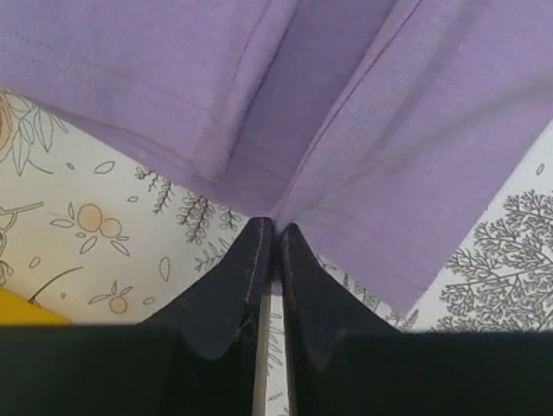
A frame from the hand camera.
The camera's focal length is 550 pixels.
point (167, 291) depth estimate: 0.24 m
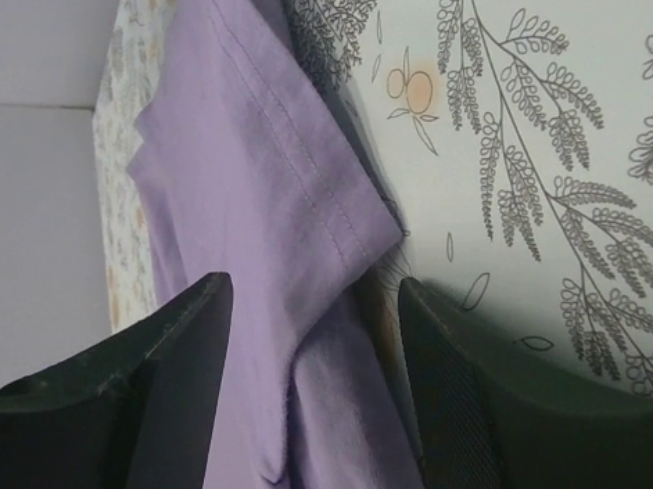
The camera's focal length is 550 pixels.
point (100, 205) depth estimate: 0.63 m
